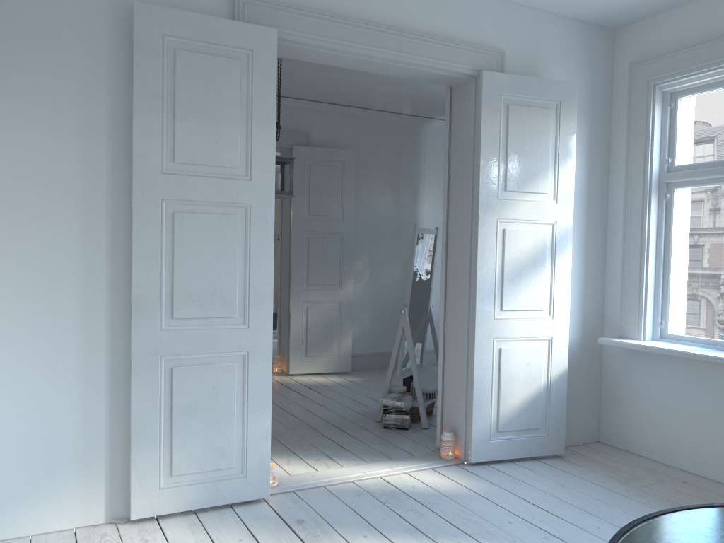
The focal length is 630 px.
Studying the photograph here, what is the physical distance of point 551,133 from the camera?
3.83 metres

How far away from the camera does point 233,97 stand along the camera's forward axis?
298 cm

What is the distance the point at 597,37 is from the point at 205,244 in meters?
2.98

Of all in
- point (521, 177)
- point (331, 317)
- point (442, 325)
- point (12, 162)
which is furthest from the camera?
point (331, 317)

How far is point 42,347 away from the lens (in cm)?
272

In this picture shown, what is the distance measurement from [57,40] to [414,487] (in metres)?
2.77

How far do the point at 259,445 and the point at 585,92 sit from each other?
303 cm

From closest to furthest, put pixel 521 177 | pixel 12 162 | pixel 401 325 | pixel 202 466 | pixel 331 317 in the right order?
pixel 12 162 → pixel 202 466 → pixel 521 177 → pixel 401 325 → pixel 331 317

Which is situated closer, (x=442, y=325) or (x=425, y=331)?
(x=442, y=325)

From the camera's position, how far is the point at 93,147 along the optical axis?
109 inches

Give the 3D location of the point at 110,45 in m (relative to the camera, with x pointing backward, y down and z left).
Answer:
(-2.79, -1.06, 1.12)

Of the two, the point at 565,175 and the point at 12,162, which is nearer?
the point at 12,162

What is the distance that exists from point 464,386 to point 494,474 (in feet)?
1.76

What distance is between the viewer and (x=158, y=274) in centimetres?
286

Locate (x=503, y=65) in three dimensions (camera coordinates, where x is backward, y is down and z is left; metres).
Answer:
(-3.77, -1.31, -0.85)

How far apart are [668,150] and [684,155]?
10cm

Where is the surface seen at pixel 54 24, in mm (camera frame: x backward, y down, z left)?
(-2681, -1106, 1314)

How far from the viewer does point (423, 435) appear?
14.4 ft

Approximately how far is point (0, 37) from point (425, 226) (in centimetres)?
513

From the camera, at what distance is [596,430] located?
4.34m

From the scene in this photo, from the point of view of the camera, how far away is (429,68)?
3.58 m

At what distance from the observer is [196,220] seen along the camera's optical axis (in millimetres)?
2924

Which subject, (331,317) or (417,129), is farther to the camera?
(417,129)
